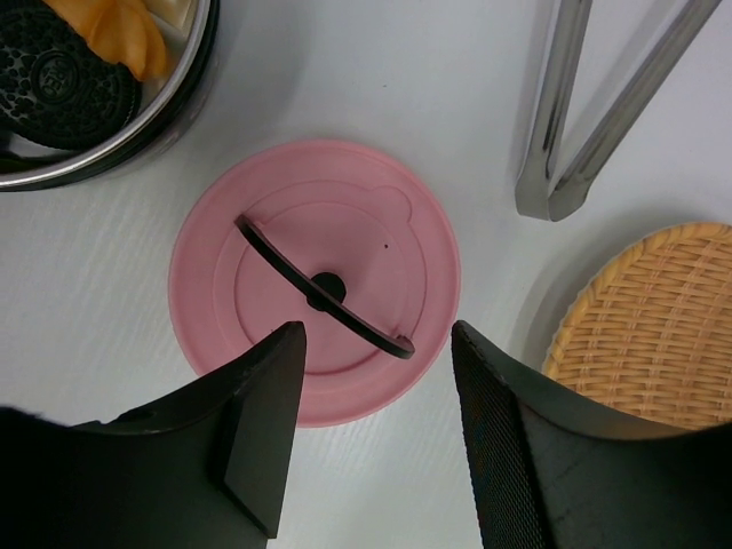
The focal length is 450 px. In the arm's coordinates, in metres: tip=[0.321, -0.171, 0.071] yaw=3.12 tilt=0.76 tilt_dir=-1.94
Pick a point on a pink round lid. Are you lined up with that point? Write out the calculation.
Pink round lid: at (341, 208)
Where the gripper would land if lowered vertically: (373, 331)
Error right in the picture ~ -0.002 m
Error up in the picture ~ 0.040 m
Picture right, in the arm's axes = (cos(yaw), sin(yaw)) = (cos(3.12), sin(3.12)) = (-1.000, 0.022)
Picture up, in the arm's axes = (-sin(yaw), cos(yaw)) = (-0.022, -1.000)
Move = error right * picture right + error up * picture up = -0.002 * (-1.000, 0.022) + 0.040 * (-0.022, -1.000) = (0.001, -0.040) m
Goal = tip + move = (0.321, -0.171) + (0.001, -0.040) = (0.322, -0.211) m
Length of the move = sqrt(0.001**2 + (-0.040)**2) = 0.040 m
Lined up (within 0.02 m)? 0.040 >= 0.02, so no
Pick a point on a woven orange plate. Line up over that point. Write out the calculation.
Woven orange plate: at (642, 345)
Where the gripper would land if lowered vertically: (373, 331)
Error right in the picture ~ 0.172 m
Error up in the picture ~ -0.038 m
Picture right, in the arm's axes = (cos(yaw), sin(yaw)) = (cos(3.12), sin(3.12)) = (-1.000, 0.022)
Picture up, in the arm's axes = (-sin(yaw), cos(yaw)) = (-0.022, -1.000)
Move = error right * picture right + error up * picture up = 0.172 * (-1.000, 0.022) + (-0.038) * (-0.022, -1.000) = (-0.171, 0.042) m
Goal = tip + move = (0.321, -0.171) + (-0.171, 0.042) = (0.150, -0.129) m
Length of the move = sqrt((-0.171)**2 + 0.042**2) = 0.176 m
Lined up before moving (within 0.02 m)? 0.176 >= 0.02, so no
